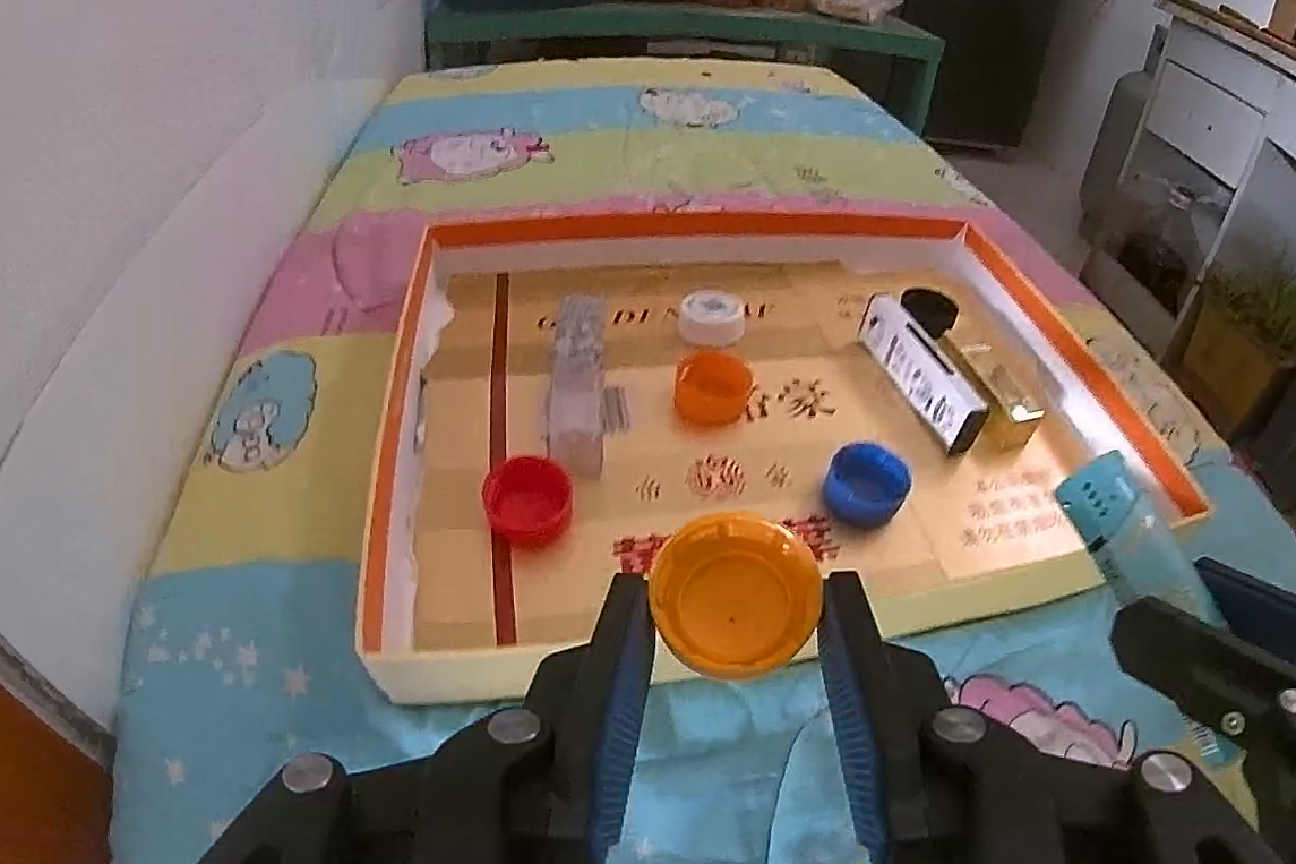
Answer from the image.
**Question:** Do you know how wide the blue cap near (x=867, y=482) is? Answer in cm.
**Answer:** 3.1 cm.

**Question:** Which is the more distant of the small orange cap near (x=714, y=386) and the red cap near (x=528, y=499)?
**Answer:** The small orange cap.

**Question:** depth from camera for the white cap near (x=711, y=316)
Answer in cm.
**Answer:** 30.5 cm.

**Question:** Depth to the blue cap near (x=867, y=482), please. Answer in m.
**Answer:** 0.254 m.

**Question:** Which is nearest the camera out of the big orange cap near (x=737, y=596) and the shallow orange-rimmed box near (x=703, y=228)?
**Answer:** The big orange cap.

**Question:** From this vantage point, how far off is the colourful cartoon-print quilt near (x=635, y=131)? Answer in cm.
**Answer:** 51.3 cm.

